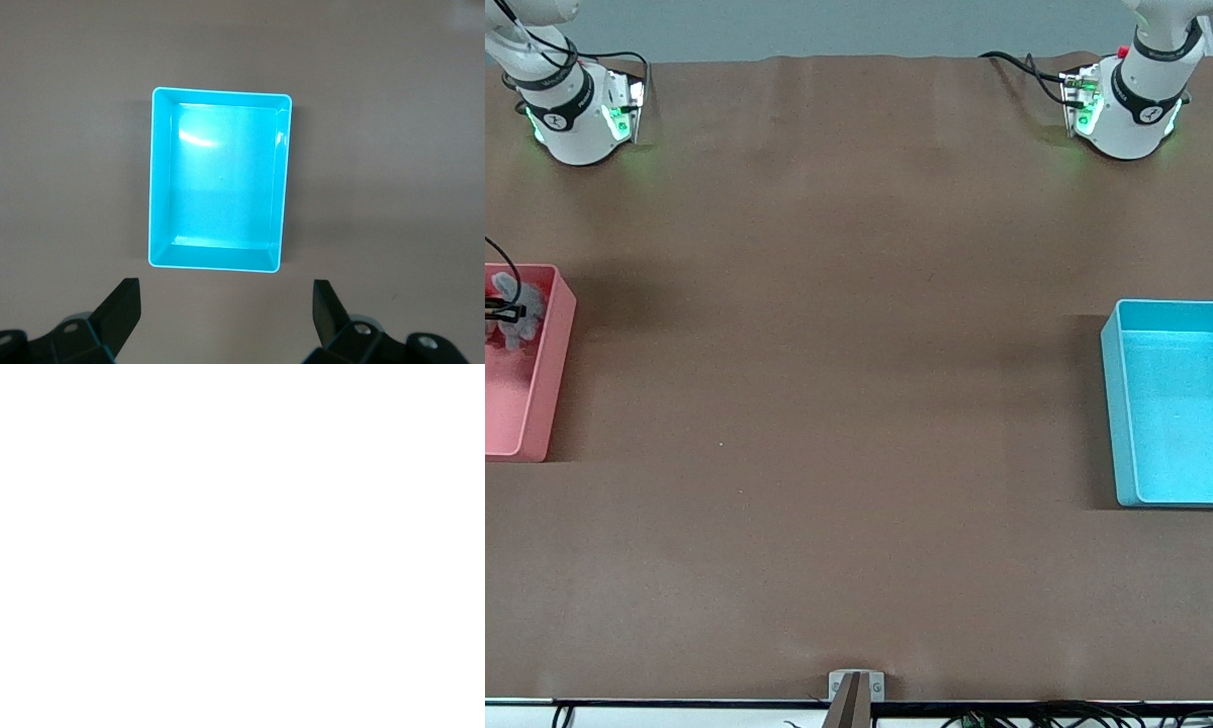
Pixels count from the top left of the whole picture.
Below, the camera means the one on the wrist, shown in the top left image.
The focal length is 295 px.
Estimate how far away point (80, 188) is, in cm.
61.5
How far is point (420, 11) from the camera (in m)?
0.591
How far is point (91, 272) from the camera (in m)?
0.636
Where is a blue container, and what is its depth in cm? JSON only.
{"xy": [220, 182], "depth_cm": 62.1}
